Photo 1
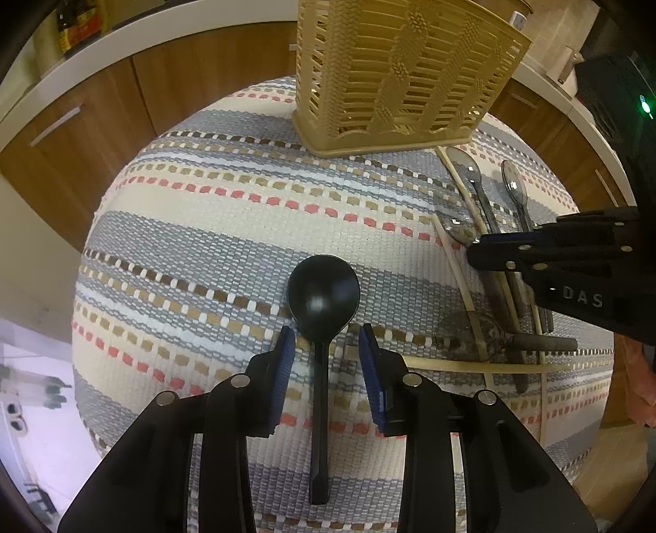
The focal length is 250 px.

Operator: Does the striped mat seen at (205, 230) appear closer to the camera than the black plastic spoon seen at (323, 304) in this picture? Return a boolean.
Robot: false
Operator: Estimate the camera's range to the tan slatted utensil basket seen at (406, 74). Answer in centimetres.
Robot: 12.0 centimetres
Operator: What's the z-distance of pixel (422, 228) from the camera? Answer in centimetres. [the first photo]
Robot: 16.6 centimetres
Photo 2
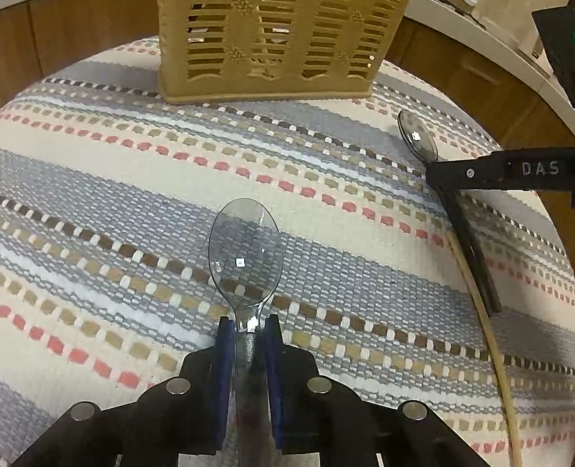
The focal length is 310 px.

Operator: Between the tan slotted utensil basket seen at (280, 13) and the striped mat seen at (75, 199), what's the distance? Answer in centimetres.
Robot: 17.2 centimetres
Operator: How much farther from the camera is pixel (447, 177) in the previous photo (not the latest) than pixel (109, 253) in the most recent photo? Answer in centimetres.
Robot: 5.8 centimetres
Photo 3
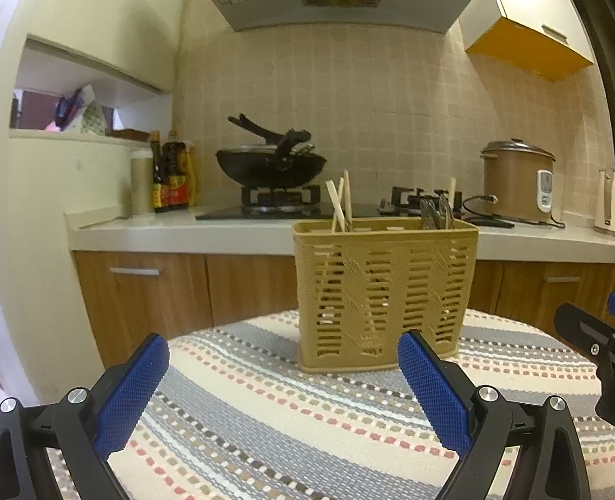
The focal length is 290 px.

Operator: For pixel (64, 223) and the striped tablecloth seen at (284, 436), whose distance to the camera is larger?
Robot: pixel (64, 223)
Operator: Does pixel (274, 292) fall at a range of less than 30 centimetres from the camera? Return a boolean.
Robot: false
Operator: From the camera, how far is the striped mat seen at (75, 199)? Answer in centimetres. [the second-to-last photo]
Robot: 14.4 centimetres
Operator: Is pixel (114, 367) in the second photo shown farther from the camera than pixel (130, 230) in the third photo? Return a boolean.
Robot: false
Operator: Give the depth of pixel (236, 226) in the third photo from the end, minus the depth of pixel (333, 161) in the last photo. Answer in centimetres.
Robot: -87.9 centimetres
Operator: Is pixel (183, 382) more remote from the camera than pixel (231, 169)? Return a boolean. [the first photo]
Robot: false
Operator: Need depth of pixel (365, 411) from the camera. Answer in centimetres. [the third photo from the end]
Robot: 12.1 centimetres
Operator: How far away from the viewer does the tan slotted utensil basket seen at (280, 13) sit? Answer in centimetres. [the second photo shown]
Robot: 16.6 centimetres
